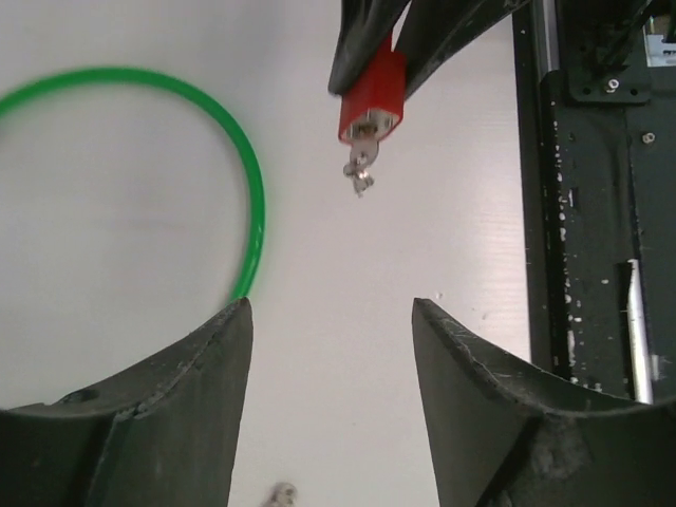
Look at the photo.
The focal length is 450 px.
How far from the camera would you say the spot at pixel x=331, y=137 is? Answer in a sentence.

From the viewpoint of this photo, the spot at pixel x=331, y=137 is 38.5 cm away.

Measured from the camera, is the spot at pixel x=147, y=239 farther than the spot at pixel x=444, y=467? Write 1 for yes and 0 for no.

1

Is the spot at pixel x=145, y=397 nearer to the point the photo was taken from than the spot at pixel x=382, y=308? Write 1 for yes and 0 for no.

1

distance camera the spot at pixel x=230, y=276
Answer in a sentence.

The spot at pixel x=230, y=276 has a depth from the camera of 36.1 cm.

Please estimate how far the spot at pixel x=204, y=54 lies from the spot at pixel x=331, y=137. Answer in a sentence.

The spot at pixel x=331, y=137 lies at a distance from the spot at pixel x=204, y=54 of about 13.8 cm.

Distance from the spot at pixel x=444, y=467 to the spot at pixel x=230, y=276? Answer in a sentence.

The real-world distance between the spot at pixel x=230, y=276 and the spot at pixel x=444, y=467 is approximately 28.0 cm.

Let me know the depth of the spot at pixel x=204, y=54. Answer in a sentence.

Relative to the camera, the spot at pixel x=204, y=54 sits at a depth of 40.0 cm.

